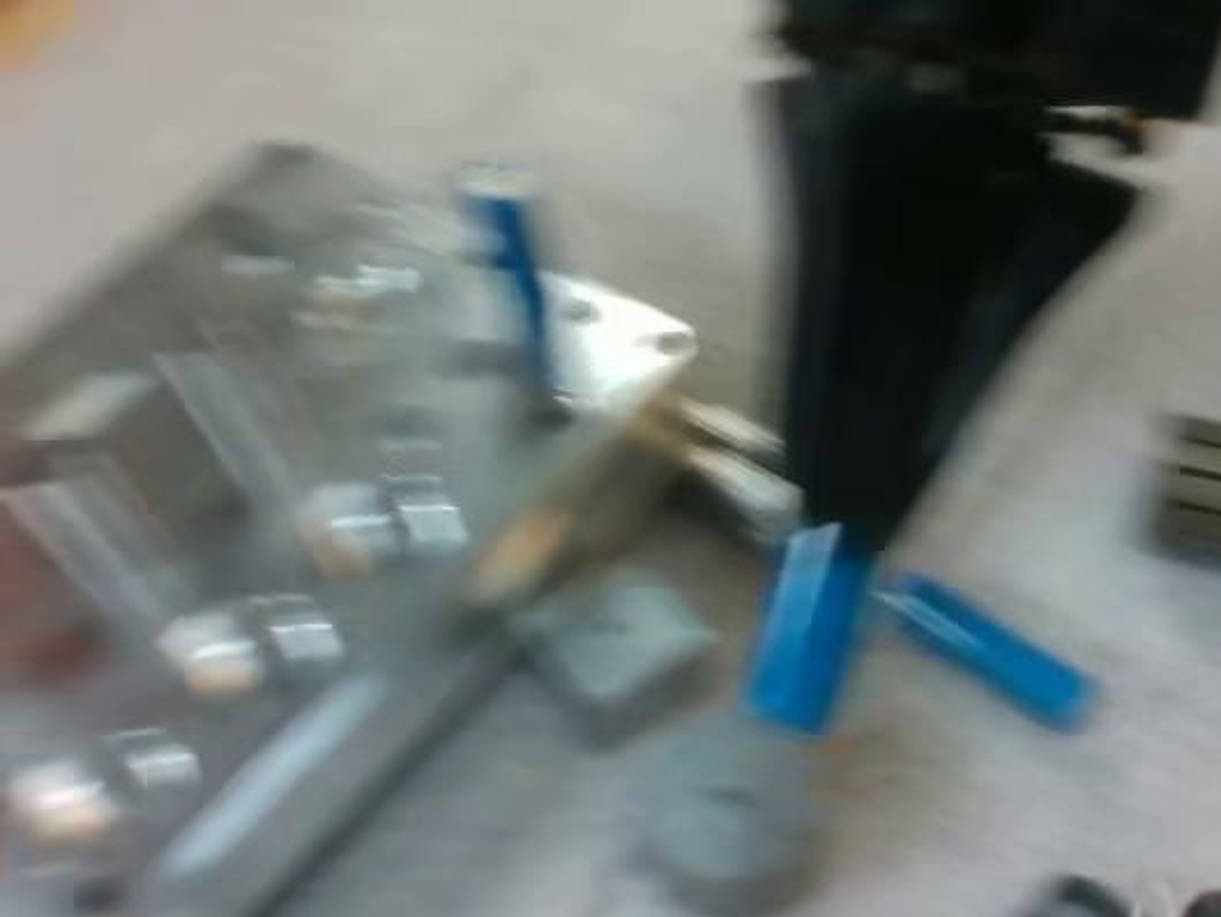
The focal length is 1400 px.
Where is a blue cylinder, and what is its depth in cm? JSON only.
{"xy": [807, 627], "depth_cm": 24.3}
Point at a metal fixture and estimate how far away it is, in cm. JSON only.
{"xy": [254, 609], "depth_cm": 38.1}
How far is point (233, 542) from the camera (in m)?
0.39
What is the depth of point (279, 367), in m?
0.43
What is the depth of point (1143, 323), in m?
0.49
